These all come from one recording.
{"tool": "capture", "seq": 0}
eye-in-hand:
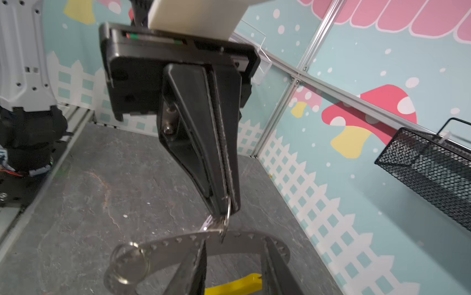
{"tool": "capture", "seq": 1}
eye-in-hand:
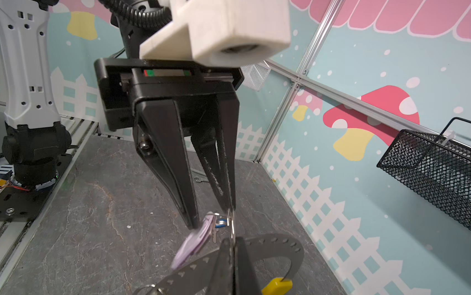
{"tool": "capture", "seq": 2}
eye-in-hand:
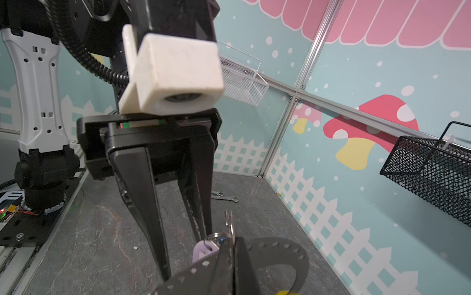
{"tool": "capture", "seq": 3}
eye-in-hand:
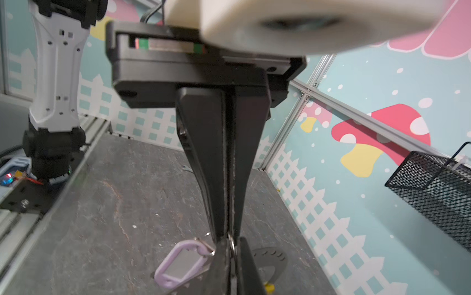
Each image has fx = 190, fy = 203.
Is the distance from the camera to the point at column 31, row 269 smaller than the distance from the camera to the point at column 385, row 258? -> Yes
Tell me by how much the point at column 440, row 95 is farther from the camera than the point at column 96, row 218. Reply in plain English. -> by 72 mm
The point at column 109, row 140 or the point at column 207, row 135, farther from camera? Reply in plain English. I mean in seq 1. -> The point at column 109, row 140 is further away.
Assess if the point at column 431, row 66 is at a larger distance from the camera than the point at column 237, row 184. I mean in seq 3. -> Yes
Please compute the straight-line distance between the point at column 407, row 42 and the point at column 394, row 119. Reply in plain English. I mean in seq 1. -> 222 mm or so.
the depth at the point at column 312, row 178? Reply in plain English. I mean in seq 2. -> I'd say 746 mm.
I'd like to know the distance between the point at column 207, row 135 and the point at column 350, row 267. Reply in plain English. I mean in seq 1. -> Somewhere around 636 mm.
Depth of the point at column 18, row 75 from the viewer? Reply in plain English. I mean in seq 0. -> About 296 mm.
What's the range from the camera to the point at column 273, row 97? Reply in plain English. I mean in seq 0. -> That's 878 mm.
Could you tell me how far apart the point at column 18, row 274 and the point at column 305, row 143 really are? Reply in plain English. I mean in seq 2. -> roughly 859 mm
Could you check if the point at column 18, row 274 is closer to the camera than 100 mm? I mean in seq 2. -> No
